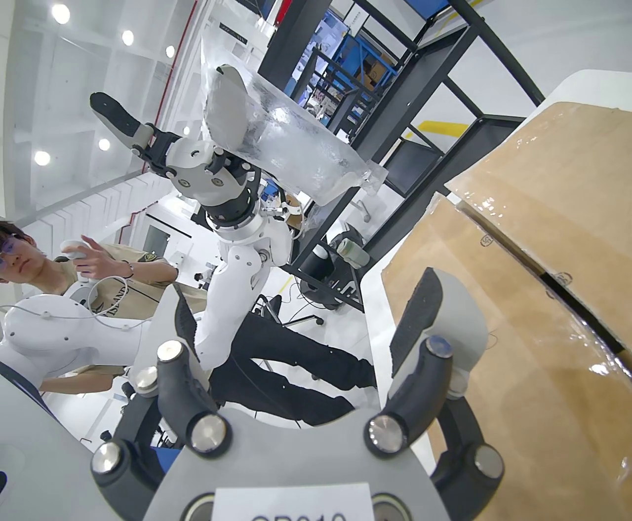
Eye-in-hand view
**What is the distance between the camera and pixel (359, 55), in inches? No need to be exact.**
113

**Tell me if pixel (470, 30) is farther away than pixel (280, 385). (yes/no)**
No

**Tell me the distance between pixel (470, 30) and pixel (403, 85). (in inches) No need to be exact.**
11

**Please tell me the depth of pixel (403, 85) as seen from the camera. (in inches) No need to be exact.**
29

